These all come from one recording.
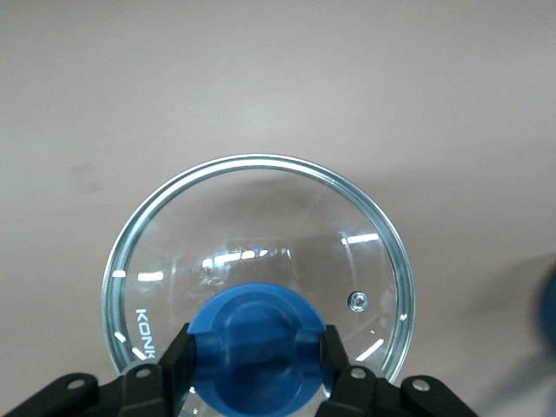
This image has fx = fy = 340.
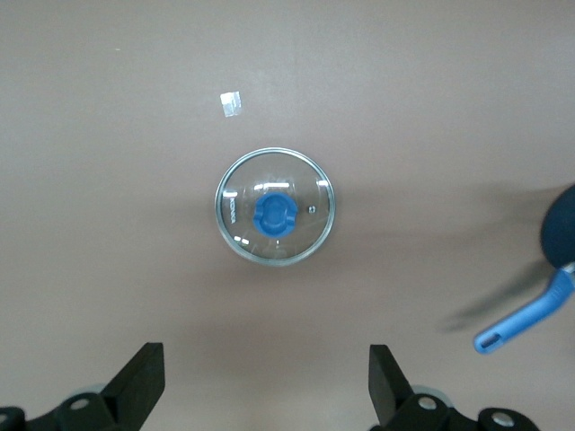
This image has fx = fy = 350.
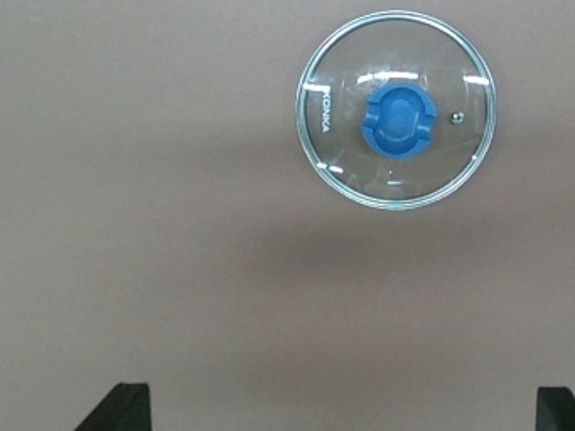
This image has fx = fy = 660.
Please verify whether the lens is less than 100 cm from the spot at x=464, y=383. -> Yes.
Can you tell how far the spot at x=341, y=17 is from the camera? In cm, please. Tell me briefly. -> Approximately 53.0 cm.
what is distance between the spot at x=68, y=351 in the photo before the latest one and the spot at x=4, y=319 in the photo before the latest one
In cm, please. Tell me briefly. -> That's roughly 10.6 cm.
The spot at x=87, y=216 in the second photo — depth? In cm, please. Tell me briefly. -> Maybe 49.8 cm.
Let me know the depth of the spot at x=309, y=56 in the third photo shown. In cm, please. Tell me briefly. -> 54.4 cm.
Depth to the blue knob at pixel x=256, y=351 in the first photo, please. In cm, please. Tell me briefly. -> Roughly 13.8 cm from the viewpoint.
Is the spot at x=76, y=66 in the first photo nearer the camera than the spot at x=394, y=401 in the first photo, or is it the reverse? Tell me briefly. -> The spot at x=394, y=401 in the first photo, I think.
